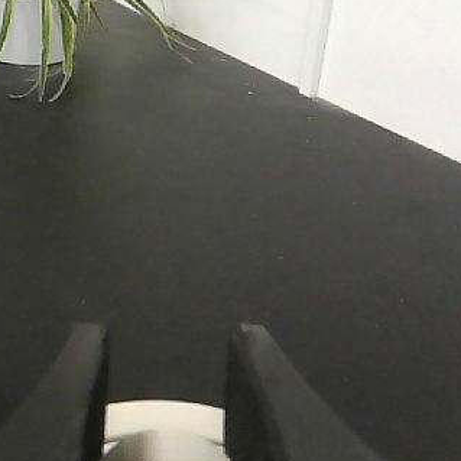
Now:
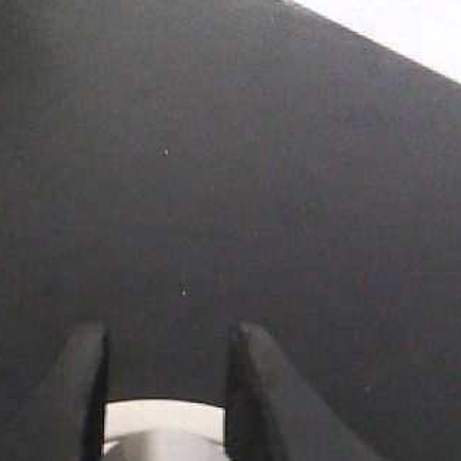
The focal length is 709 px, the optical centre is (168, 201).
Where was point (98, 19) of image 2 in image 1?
[172, 131]
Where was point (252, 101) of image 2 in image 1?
[324, 203]
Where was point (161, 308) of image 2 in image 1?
[332, 392]
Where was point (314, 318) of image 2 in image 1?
[440, 390]
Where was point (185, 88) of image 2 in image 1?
[269, 195]
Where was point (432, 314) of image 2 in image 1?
out of view
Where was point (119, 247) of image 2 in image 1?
[281, 345]
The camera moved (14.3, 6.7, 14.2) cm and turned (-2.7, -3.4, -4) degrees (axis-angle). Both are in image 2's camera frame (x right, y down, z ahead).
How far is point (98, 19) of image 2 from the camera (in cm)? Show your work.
Match in image 1: (172, 131)
Lens distortion: small
Without the rotation = (172, 131) rotated by (2.7, 3.4, 4) degrees = (220, 99)
Parallax in x = 220 - 98 = 122 px
Pixels from centre = 220 - 168 = 52 px
Depth = (focal length * move right - pixels from centre * move ahead) / parallax = (709 * 14.3 - 52 * 14.2) / 122 = (10138.7 - 738.4) / 122 = 9400.3 / 122 = 77.1 cm
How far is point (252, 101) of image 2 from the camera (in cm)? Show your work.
Match in image 1: (324, 203)
Lens distortion: small
Without the rotation = (324, 203) rotated by (2.7, 3.4, 4) degrees = (369, 182)
Parallax in x = 369 - 252 = 117 px
Pixels from centre = 369 - 168 = 201 px
Depth = (focal length * move right - pixels from centre * move ahead) / parallax = (709 * 14.3 - 201 * 14.2) / 117 = (10138.7 - 2854.2) / 117 = 7284.5 / 117 = 62.3 cm
